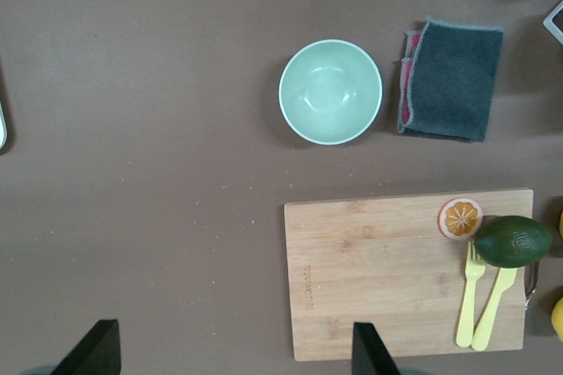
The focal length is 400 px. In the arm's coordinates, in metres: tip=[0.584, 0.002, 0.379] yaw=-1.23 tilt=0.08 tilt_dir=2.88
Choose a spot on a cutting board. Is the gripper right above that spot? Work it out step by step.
Cutting board: at (371, 260)
Going straight down, the gripper lands at: (267, 181)
Gap right in the image ≈ 0.141 m
Gap up in the image ≈ -0.108 m
Image right, in the arm's axes = (cos(yaw), sin(yaw)) = (cos(-1.23), sin(-1.23)) = (0.334, -0.942)
Image up, in the arm's axes = (-sin(yaw), cos(yaw)) = (0.942, 0.334)
Move = gap right × image right + gap up × image up = 0.141 × (0.334, -0.942) + (-0.108) × (0.942, 0.334) = (-0.055, -0.169) m
New position = tip + move = (0.584, 0.002) + (-0.055, -0.169) = (0.529, -0.167) m
Distance to move = √((-0.055)² + (-0.169)²) = 0.178 m
Lined up (within 0.02 m)? 0.178 ≥ 0.02, so no
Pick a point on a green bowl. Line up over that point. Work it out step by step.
Green bowl: at (330, 84)
Going straight down, the gripper lands at: (267, 181)
Gap right in the image ≈ 0.080 m
Gap up in the image ≈ 0.124 m
Image right, in the arm's axes = (cos(yaw), sin(yaw)) = (cos(-1.23), sin(-1.23)) = (0.334, -0.942)
Image up, in the arm's axes = (-sin(yaw), cos(yaw)) = (0.942, 0.334)
Move = gap right × image right + gap up × image up = 0.080 × (0.334, -0.942) + 0.124 × (0.942, 0.334) = (0.144, -0.034) m
New position = tip + move = (0.584, 0.002) + (0.144, -0.034) = (0.728, -0.032) m
Distance to move = √(0.144² + (-0.034)²) = 0.148 m
Lined up to begin with (within 0.02 m)? 0.148 ≥ 0.02, so no
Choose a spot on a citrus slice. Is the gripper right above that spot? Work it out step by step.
Citrus slice: at (460, 216)
Going straight down, the gripper lands at: (267, 181)
Gap right in the image ≈ 0.253 m
Gap up in the image ≈ -0.045 m
Image right, in the arm's axes = (cos(yaw), sin(yaw)) = (cos(-1.23), sin(-1.23)) = (0.334, -0.942)
Image up, in the arm's axes = (-sin(yaw), cos(yaw)) = (0.942, 0.334)
Move = gap right × image right + gap up × image up = 0.253 × (0.334, -0.942) + (-0.045) × (0.942, 0.334) = (0.042, -0.253) m
New position = tip + move = (0.584, 0.002) + (0.042, -0.253) = (0.626, -0.251) m
Distance to move = √(0.042² + (-0.253)²) = 0.256 m
Lined up (within 0.02 m)? 0.256 ≥ 0.02, so no
